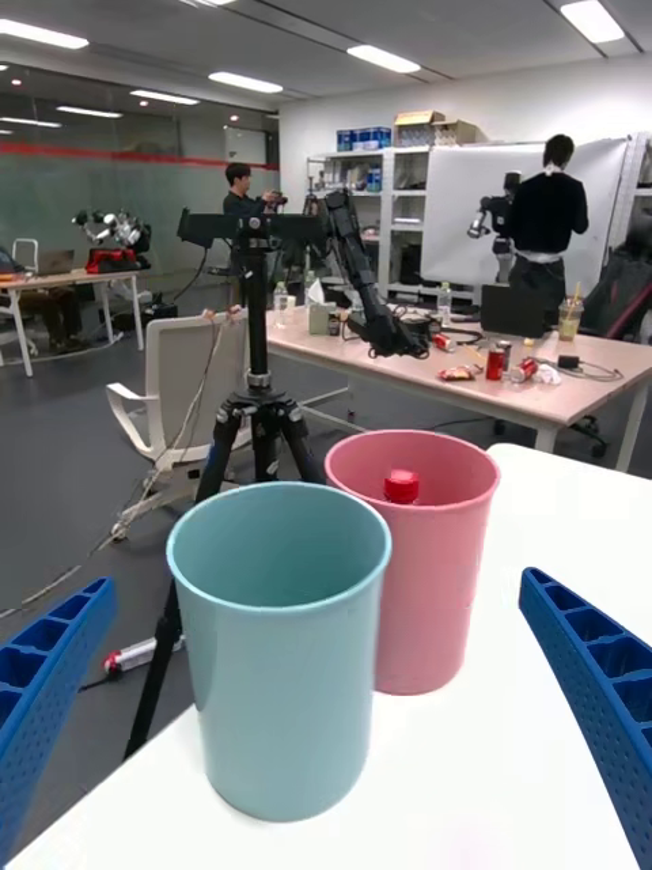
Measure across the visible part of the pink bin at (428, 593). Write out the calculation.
Actual span ≈ 25.2 cm
Opposite edges: (403, 431), (458, 668)
Span in pixels = √((458 - 403)² + (668 - 431)²) = 243 px
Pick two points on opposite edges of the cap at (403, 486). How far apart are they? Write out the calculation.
Actual span ≈ 3.2 cm
Opposite edges: (385, 486), (419, 486)
Span in pixels = 419 - 385 = 34 px
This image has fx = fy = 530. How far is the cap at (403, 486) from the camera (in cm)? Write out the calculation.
Depth = focal length · actual span / span in pixels = 530 · 3.2 / 34 = 49.9 cm
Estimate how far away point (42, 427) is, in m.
3.45
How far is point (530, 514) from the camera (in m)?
0.84
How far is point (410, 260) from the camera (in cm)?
754.7
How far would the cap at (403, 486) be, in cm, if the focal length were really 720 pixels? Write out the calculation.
Depth = focal length · actual span / span in pixels = 720 · 3.2 / 34 = 67.8 cm
